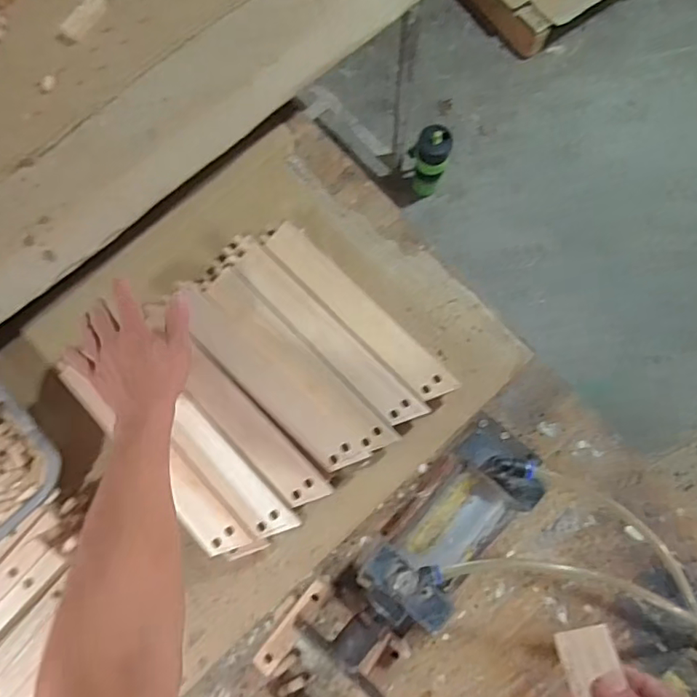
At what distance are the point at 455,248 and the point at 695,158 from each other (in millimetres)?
654

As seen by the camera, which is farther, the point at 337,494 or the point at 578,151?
the point at 578,151

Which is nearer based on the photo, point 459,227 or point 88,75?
point 88,75

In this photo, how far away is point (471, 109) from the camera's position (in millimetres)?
1455

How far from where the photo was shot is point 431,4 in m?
1.54

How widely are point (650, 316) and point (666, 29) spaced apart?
2.579ft

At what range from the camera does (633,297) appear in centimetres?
141.3

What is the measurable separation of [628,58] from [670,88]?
137mm

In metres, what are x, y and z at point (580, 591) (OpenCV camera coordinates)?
(0.263, 0.275, 0.609)

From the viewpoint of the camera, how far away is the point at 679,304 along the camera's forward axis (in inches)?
54.11

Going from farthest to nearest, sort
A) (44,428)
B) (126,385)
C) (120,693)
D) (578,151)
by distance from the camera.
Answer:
(578,151) > (44,428) > (126,385) > (120,693)

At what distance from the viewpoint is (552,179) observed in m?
1.35

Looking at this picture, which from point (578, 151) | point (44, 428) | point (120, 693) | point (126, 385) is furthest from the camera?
point (578, 151)

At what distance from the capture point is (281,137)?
72.9cm

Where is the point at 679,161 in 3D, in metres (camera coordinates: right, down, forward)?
(0.858, -0.483, 1.395)

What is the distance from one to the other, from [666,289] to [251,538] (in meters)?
1.29

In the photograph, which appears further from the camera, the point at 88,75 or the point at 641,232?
the point at 641,232

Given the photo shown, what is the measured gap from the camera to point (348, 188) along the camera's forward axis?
722mm

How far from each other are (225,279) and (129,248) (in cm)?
13.9

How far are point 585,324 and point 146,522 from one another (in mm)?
1141

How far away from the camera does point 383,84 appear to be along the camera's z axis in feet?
5.00

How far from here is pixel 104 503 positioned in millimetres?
415

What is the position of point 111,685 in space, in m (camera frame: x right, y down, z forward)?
(-0.135, 0.193, 0.308)
